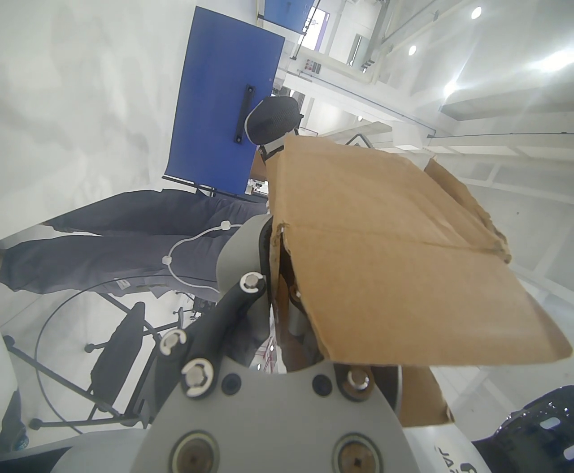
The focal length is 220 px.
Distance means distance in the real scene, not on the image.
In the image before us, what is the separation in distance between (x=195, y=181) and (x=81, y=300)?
1.342 m

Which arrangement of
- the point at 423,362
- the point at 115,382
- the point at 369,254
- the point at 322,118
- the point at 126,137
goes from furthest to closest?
the point at 322,118, the point at 115,382, the point at 126,137, the point at 369,254, the point at 423,362

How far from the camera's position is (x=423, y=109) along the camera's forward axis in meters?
4.840

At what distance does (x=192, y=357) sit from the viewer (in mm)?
64

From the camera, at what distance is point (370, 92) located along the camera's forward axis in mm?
4894

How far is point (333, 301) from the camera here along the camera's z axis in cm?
7.2

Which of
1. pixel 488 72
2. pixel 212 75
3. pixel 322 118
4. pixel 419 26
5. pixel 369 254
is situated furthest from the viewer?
pixel 322 118

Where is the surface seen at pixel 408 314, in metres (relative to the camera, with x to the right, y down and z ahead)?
(0.044, 0.026, 0.071)

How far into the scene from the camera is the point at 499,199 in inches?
161.65

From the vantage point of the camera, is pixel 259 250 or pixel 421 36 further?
pixel 421 36

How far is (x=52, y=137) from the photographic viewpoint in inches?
7.40

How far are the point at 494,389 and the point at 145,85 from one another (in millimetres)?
5927

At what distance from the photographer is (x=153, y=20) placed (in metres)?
0.282

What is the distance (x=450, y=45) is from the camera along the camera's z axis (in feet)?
12.246

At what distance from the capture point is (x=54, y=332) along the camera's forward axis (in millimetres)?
1075

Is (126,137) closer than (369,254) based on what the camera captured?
No

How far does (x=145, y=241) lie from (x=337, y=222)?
754 millimetres

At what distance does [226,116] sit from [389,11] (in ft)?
21.381

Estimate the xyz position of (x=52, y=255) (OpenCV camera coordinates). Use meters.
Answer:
(-0.719, 0.062, 0.637)

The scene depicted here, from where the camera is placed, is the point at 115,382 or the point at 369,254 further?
the point at 115,382

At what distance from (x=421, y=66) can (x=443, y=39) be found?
2.074 feet

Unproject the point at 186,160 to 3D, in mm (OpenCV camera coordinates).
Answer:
(-225, -186, 517)

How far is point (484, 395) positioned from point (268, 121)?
19.255 feet
